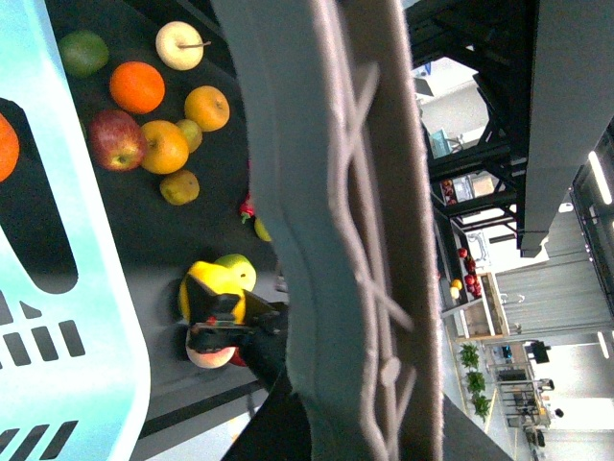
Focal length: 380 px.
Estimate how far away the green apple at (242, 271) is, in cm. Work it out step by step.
True span ≈ 7.1 cm
Edges: (225, 256), (255, 283)
Apparent span = √((255 − 225)² + (283 − 256)²) = 40 px
Distance = focal length × true span / apparent span = 380 × 7.1 / 40 = 67.5 cm
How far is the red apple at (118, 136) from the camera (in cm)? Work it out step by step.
True span ≈ 8.2 cm
Edges: (118, 109), (118, 170)
Apparent span = 170 − 109 = 61 px
Distance = focal length × true span / apparent span = 380 × 8.2 / 61 = 51.1 cm
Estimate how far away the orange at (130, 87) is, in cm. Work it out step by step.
True span ≈ 7.7 cm
Edges: (109, 87), (164, 87)
Apparent span = 164 − 109 = 55 px
Distance = focal length × true span / apparent span = 380 × 7.7 / 55 = 53.2 cm
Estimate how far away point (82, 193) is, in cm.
19.2
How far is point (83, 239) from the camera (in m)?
0.20
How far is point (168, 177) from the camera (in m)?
0.61
